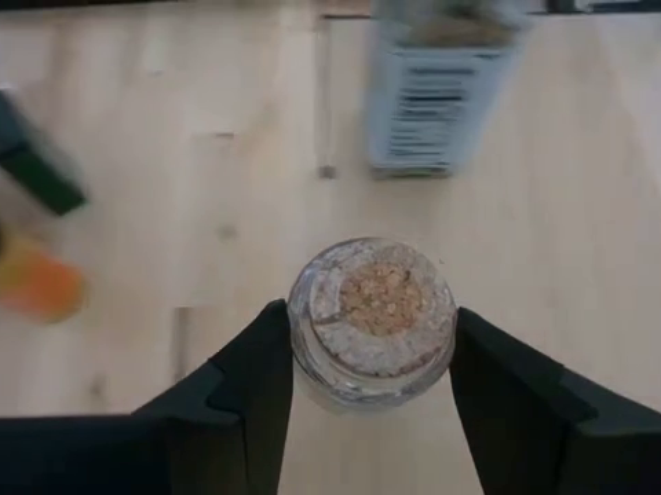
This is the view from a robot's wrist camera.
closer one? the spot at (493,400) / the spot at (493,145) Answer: The spot at (493,400).
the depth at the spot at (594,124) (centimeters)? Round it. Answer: 22 cm.
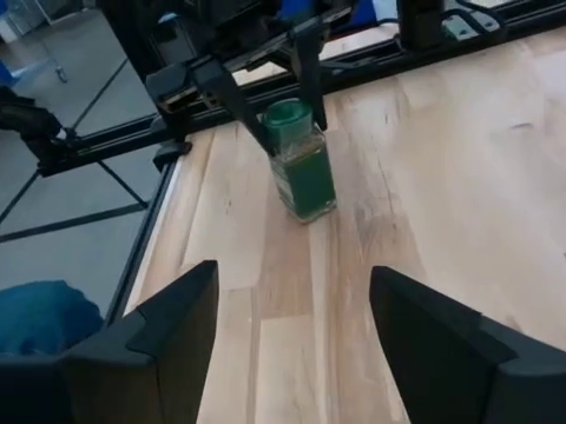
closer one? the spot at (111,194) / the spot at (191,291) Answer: The spot at (191,291).
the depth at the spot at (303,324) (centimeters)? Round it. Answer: 30 cm.
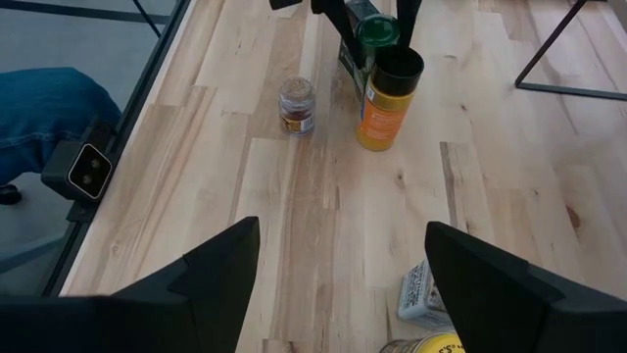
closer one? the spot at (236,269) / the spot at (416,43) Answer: The spot at (236,269).
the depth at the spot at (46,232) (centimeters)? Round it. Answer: 104 cm.
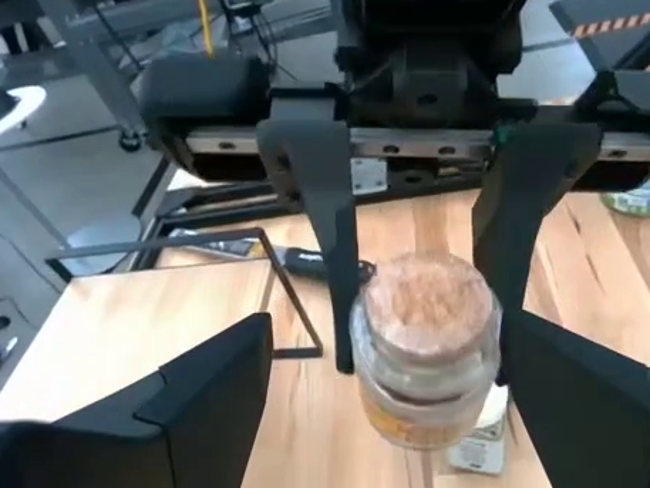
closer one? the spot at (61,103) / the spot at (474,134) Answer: The spot at (474,134).
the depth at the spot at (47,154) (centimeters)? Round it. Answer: 292 cm.
